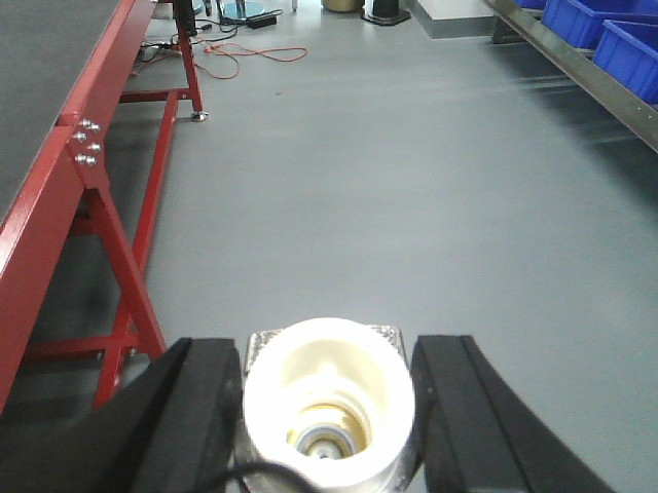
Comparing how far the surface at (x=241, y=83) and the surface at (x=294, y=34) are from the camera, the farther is the surface at (x=294, y=34).
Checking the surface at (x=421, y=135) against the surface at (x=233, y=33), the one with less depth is the surface at (x=421, y=135).
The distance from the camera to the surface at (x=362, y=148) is 2.2 m.
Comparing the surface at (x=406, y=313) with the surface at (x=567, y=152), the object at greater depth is the surface at (x=567, y=152).
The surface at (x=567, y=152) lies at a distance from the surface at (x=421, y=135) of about 0.6 m.
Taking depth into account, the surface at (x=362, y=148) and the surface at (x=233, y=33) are 1.4 m apart.
